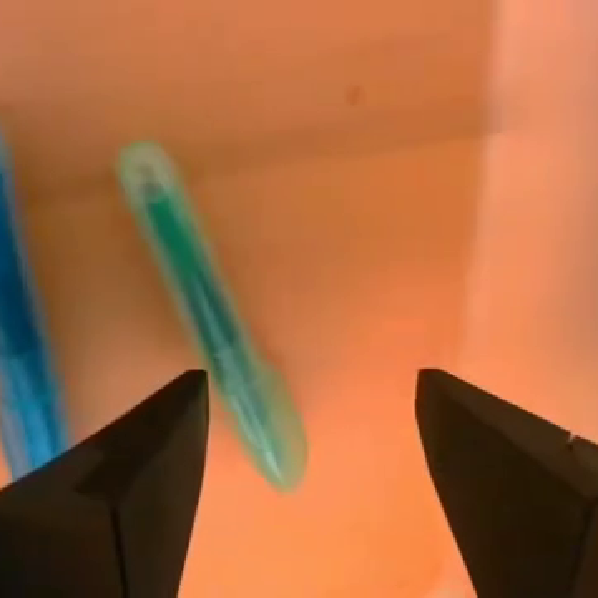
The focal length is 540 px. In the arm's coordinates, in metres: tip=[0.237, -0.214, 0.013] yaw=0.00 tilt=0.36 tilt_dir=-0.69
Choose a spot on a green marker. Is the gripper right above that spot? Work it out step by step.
Green marker: at (216, 334)
Going straight down, the gripper lands at: (286, 337)
Error right in the image ≈ -0.017 m
Error up in the image ≈ 0.005 m
Image right, in the arm's axes = (cos(yaw), sin(yaw)) = (cos(0.00), sin(0.00)) = (1.000, 0.000)
Image up, in the arm's axes = (-sin(yaw), cos(yaw)) = (0.000, 1.000)
Move = error right · image right + error up · image up = -0.017 · (1.000, 0.000) + 0.005 · (0.000, 1.000) = (-0.017, 0.005) m
Target = tip + move = (0.237, -0.214) + (-0.017, 0.005) = (0.220, -0.209) m
Length of the move = √((-0.017)² + 0.005²) = 0.018 m
Lined up (within 0.02 m)? 0.018 < 0.02, so yes
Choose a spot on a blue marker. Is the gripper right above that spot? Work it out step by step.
Blue marker: at (7, 308)
Going straight down, the gripper lands at: (286, 337)
Error right in the image ≈ -0.057 m
Error up in the image ≈ 0.018 m
Image right, in the arm's axes = (cos(yaw), sin(yaw)) = (cos(0.00), sin(0.00)) = (1.000, 0.000)
Image up, in the arm's axes = (-sin(yaw), cos(yaw)) = (0.000, 1.000)
Move = error right · image right + error up · image up = -0.057 · (1.000, 0.000) + 0.018 · (0.000, 1.000) = (-0.057, 0.018) m
Target = tip + move = (0.237, -0.214) + (-0.057, 0.018) = (0.180, -0.196) m
Length of the move = √((-0.057)² + 0.018²) = 0.060 m
Lined up (within 0.02 m)? 0.060 ≥ 0.02, so no
